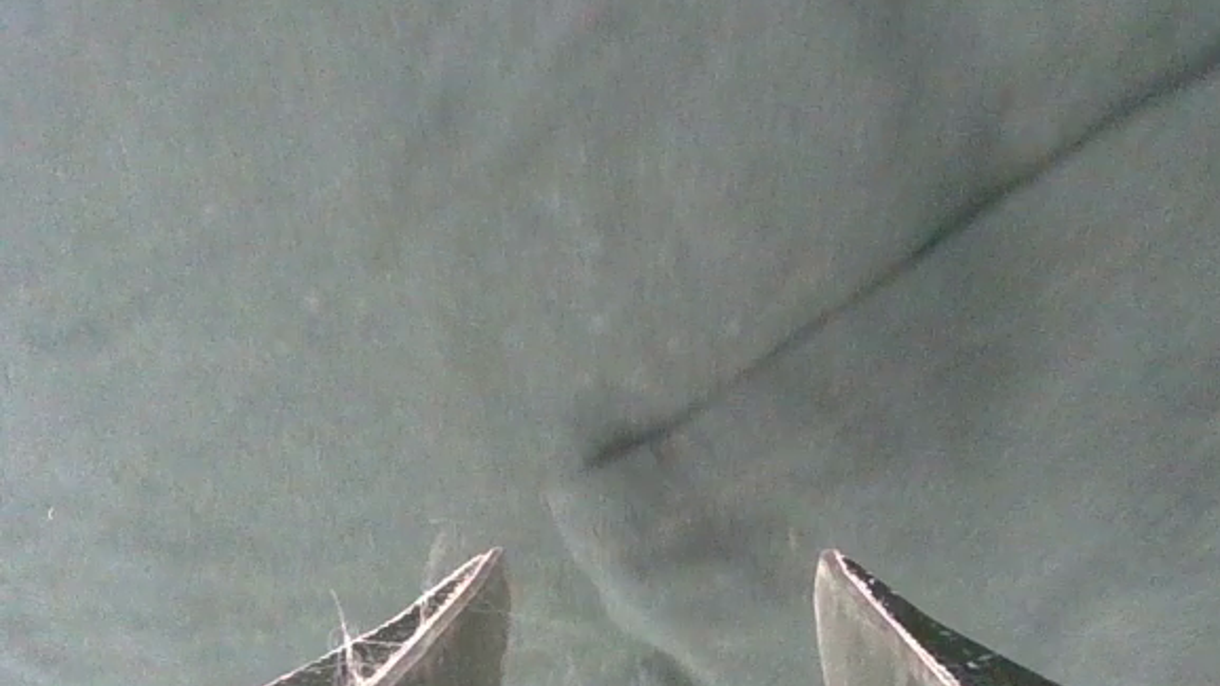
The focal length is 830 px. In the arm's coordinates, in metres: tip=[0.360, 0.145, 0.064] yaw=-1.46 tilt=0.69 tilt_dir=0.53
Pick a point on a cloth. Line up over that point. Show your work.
Cloth: at (706, 651)
Where the gripper would land: (730, 499)
Offset right in the picture ≈ -0.007 m
Offset up in the picture ≈ -0.041 m
Picture right, in the arm's axes = (cos(yaw), sin(yaw)) = (cos(-1.46), sin(-1.46)) = (0.111, -0.994)
Picture up, in the arm's axes = (-sin(yaw), cos(yaw)) = (0.994, 0.111)
Move = offset right × picture right + offset up × picture up = -0.007 × (0.111, -0.994) + (-0.041) × (0.994, 0.111) = (-0.042, 0.002) m
New position = tip + move = (0.360, 0.145) + (-0.042, 0.002) = (0.318, 0.147) m
Distance to move = √((-0.042)² + 0.002²) = 0.042 m
Lined up to begin with (within 0.02 m)? 0.042 ≥ 0.02, so no
